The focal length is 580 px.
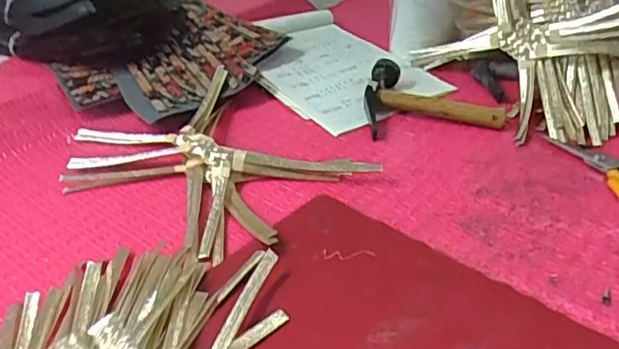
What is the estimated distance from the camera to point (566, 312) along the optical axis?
409 millimetres

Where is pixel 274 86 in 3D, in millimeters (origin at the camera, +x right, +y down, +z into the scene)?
(-43, -108, 705)

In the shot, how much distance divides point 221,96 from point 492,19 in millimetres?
337

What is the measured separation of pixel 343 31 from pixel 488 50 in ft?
0.77

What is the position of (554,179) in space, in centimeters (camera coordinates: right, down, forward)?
(23.5, 0.4, 55.6)

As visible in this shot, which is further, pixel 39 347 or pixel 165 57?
pixel 165 57

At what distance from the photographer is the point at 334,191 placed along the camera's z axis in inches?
21.38

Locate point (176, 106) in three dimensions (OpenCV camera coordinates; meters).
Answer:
(-0.145, -0.074, 0.631)

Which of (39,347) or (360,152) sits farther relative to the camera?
(360,152)

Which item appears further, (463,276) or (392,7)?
(392,7)

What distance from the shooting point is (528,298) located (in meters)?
0.41

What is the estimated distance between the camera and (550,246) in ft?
1.55

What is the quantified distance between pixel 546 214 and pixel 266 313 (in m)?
0.27

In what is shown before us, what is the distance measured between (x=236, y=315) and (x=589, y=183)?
14.35 inches

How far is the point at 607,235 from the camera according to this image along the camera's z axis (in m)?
0.48

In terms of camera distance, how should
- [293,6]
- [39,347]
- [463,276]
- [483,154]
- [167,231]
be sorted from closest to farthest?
[39,347] < [463,276] < [167,231] < [483,154] < [293,6]

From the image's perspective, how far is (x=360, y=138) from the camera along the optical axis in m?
0.61

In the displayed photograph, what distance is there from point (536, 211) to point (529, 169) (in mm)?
73

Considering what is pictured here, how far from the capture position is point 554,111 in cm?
61.3

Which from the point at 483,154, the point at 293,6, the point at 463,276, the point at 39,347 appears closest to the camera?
the point at 39,347

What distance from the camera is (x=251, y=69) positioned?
2.245 feet

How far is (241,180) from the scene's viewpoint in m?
0.55

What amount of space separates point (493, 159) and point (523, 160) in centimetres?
3.0
